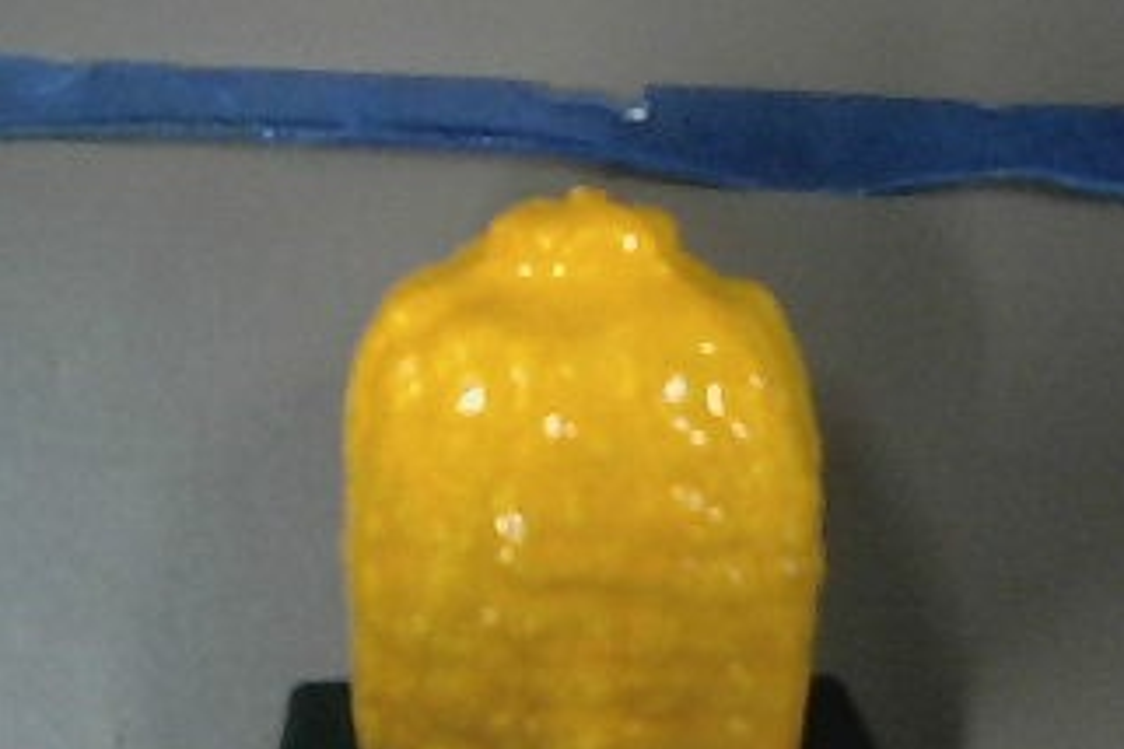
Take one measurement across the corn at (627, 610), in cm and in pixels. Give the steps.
True span ≈ 3.8 cm
Edges: (351, 610), (810, 610)
Apparent span = 810 − 351 = 459 px
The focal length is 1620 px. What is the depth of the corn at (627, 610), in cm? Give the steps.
Depth = focal length × true span ÷ apparent span = 1620 × 3.8 ÷ 459 = 13.4 cm
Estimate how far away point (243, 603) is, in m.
0.166
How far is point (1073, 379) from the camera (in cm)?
15.8
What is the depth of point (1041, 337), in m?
0.158
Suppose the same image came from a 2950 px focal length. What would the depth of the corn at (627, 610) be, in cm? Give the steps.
Depth = focal length × true span ÷ apparent span = 2950 × 3.8 ÷ 459 = 24.4 cm
